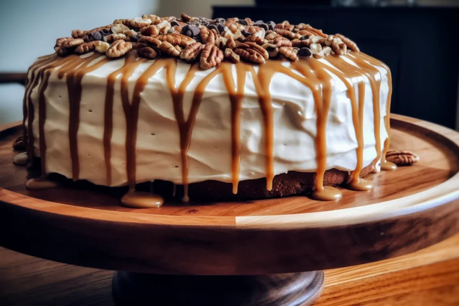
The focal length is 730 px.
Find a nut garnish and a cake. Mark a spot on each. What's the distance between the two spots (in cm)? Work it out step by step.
Nut garnish: pixel (203, 36), depth ≈ 47.2 cm
Cake: pixel (208, 110), depth ≈ 43.3 cm
Gap across the image ≈ 5.0 cm
Depth gap = 47.2 − 43.3 = 3.9 cm
Straight-line distance = √(gap across the image² + depth gap²) = √(5.0² + 3.9²) = 6.3 cm
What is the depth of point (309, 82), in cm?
44.6
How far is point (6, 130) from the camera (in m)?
0.613
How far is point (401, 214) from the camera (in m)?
0.402
